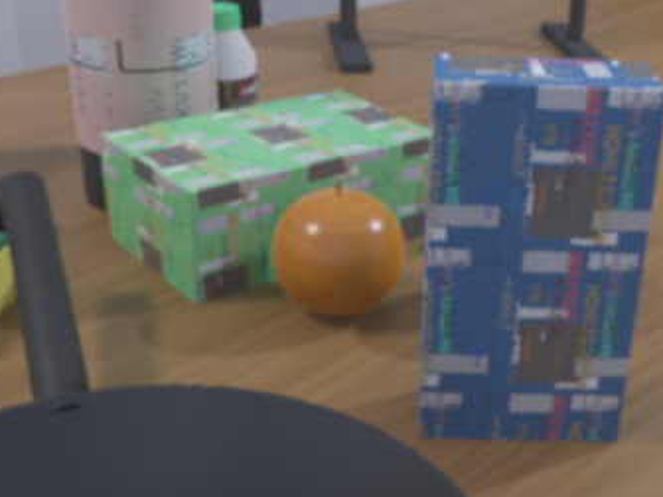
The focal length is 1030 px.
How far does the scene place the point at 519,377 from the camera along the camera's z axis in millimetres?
435

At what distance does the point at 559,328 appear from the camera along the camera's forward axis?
42.3cm

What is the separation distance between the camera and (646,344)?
523 millimetres

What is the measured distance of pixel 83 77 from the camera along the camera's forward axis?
0.64 metres

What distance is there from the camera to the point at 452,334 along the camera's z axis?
0.43 metres

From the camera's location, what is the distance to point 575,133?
0.39 metres

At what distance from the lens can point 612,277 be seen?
41.1 centimetres

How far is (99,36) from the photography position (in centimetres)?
62.3

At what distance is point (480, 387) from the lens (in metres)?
0.44

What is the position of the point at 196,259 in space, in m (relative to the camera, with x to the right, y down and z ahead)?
(-0.070, 0.006, 0.554)
